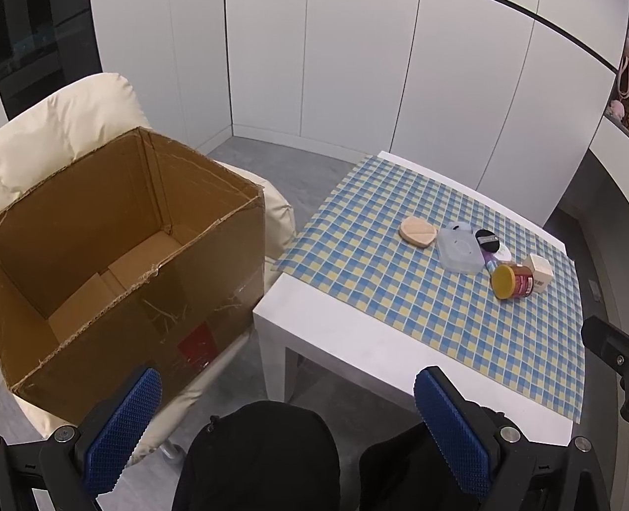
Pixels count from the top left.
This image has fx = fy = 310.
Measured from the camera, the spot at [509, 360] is 37.2 cm away.
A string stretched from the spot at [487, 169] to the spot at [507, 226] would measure 83.3 cm.
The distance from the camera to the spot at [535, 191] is 117.7 cm.
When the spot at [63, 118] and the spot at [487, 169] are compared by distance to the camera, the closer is the spot at [63, 118].
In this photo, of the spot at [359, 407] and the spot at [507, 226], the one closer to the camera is the spot at [507, 226].
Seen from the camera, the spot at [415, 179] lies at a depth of 65.2 cm.
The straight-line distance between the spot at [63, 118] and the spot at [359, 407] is 98.8 cm.
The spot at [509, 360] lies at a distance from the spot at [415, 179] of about 43.3 cm.
